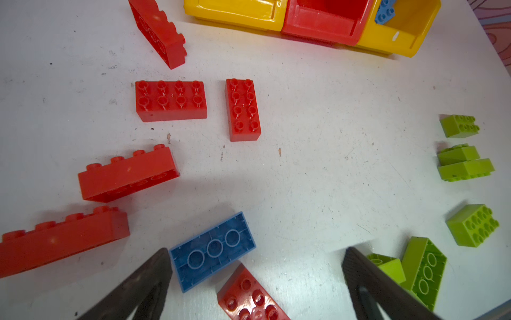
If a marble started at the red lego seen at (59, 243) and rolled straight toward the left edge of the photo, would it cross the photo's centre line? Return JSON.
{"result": "no"}
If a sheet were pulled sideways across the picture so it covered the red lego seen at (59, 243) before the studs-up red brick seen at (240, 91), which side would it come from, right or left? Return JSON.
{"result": "left"}
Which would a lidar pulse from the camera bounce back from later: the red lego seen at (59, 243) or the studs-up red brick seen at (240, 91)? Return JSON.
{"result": "the studs-up red brick"}
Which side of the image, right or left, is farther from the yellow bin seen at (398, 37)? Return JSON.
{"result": "left"}
